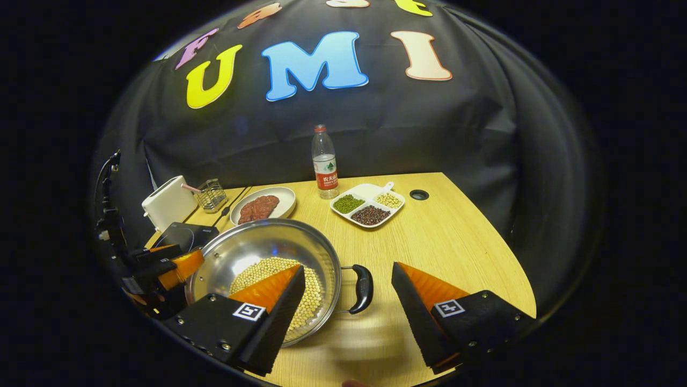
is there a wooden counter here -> Yes
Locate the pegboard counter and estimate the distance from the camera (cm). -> No pegboard counter in view, so I can't say.
